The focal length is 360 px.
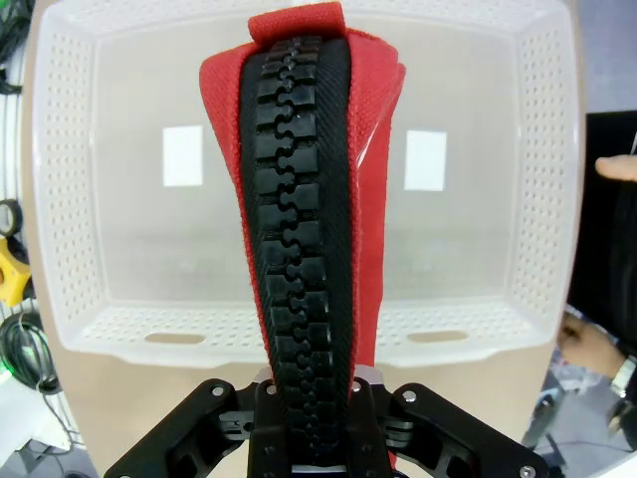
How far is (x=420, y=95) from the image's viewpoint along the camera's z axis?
283 millimetres

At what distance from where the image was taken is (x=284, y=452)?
7.6 centimetres

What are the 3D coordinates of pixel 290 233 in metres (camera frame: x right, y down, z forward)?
(-0.006, -0.002, 0.070)

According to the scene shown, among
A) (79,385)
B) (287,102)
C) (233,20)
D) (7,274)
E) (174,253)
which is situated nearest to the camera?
(287,102)

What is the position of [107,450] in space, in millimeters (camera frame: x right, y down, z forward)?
(-281, 273, 368)

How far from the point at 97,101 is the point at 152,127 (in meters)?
0.069

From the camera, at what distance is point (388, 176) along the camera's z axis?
0.983 ft

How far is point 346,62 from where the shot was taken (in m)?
0.073

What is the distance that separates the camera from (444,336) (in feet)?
0.920

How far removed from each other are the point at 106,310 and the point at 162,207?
118 mm

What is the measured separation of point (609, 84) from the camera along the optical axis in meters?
1.137

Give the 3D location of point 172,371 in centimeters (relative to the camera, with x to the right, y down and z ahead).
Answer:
(-15.2, 13.1, 34.0)

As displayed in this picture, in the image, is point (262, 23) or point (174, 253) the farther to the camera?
point (174, 253)

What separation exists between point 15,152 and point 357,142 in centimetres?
59.7

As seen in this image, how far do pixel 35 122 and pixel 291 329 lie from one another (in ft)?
0.906

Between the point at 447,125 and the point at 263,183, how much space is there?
0.269 m

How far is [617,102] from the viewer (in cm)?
115.6

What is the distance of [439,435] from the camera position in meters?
0.085

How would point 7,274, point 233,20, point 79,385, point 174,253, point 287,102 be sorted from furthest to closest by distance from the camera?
point 7,274 > point 79,385 > point 174,253 > point 233,20 > point 287,102

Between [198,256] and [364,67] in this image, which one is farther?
[198,256]

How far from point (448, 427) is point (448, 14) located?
1.027 ft

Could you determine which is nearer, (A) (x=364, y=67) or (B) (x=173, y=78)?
(A) (x=364, y=67)

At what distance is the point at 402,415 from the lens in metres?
0.095
